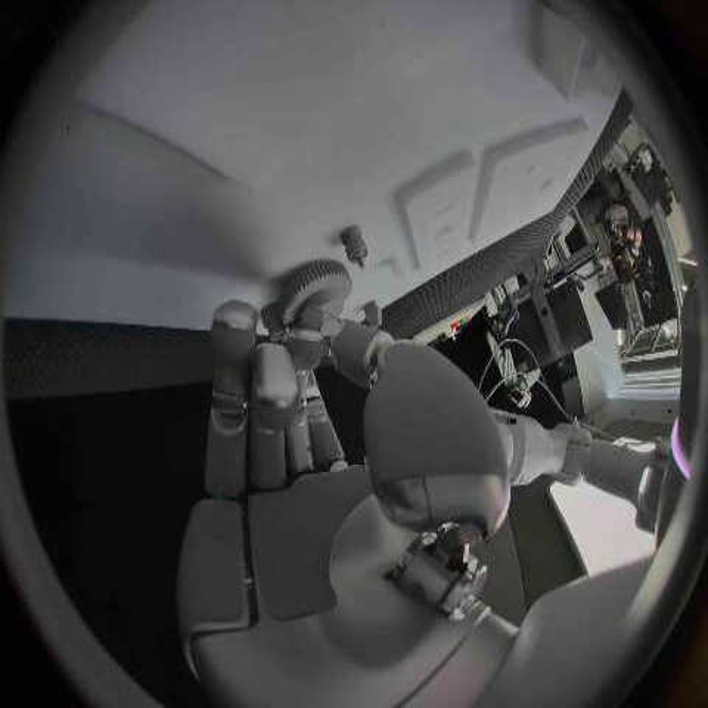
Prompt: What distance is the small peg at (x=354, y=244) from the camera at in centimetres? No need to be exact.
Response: 11 centimeters from the camera.

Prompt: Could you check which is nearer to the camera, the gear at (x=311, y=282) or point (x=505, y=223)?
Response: The gear at (x=311, y=282) is closer.

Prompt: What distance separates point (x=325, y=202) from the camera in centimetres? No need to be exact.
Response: It's 9 centimeters away.

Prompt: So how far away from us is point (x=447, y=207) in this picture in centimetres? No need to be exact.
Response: The camera is 11 centimeters from point (x=447, y=207).

